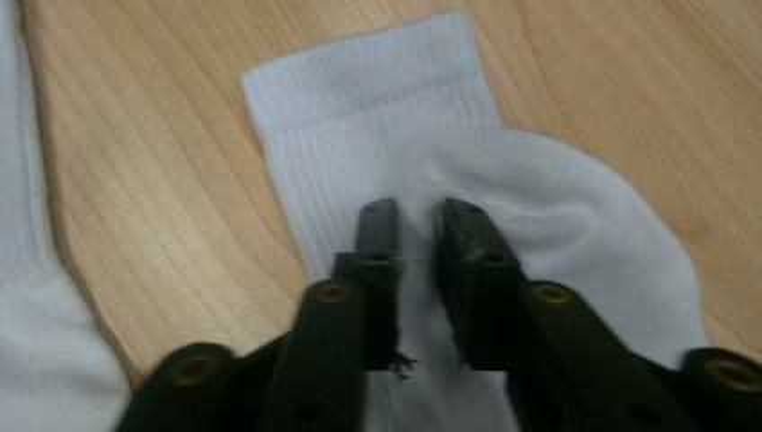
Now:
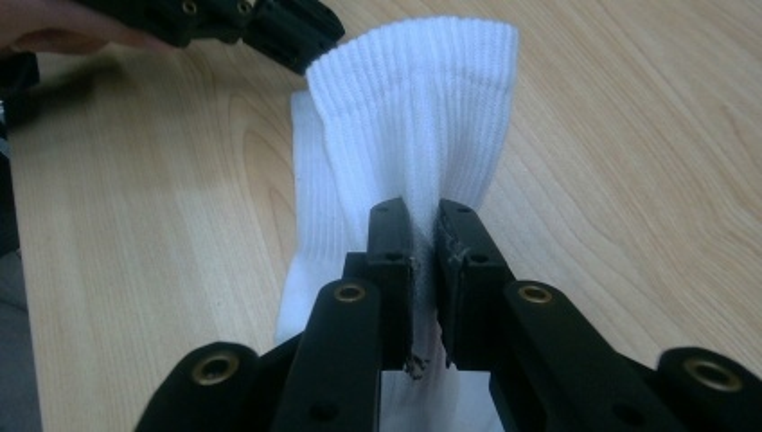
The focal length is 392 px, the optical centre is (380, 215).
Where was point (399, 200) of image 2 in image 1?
moved
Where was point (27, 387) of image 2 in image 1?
out of view
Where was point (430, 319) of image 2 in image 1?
moved
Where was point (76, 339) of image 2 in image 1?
out of view
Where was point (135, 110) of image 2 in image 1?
out of view
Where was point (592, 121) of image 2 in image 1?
[315, 29]
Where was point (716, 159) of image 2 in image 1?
[495, 81]
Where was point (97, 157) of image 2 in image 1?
out of view
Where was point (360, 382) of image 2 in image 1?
on the gripper
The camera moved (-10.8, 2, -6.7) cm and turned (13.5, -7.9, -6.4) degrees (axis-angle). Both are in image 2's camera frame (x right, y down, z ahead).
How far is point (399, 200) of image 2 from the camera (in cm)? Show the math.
Match in image 1: it moved, so can't triangulate
Estimated depth ≈ 10.5 cm
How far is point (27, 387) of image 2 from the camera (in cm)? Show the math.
Match in image 1: out of view, so can't triangulate
Estimated depth ≈ 17.0 cm
